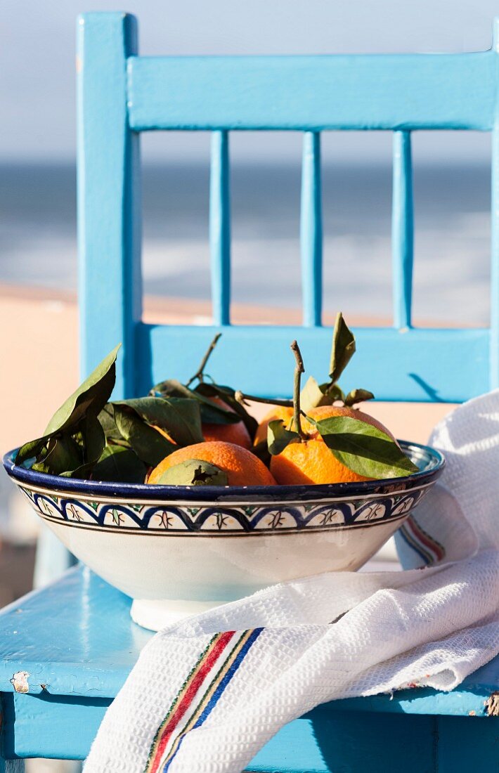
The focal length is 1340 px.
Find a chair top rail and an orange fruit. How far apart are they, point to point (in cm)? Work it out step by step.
Chair top rail: pixel (313, 93), depth: about 109.7 cm
Orange fruit: pixel (223, 459), depth: about 77.0 cm
Difference across the image: about 29.0 cm
Depth difference = 109.7 - 77.0 = 32.7 cm
Straight-line distance = sqrt(difference across the image^2 + depth difference^2) = sqrt(29.0^2 + 32.7^2) = 43.7 cm
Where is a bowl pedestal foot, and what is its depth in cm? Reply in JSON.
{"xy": [166, 611], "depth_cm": 80.8}
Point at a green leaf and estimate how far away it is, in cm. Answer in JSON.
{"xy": [71, 423], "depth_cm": 79.5}
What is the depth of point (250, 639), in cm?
72.6
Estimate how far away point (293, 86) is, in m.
1.097
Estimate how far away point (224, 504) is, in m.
0.727
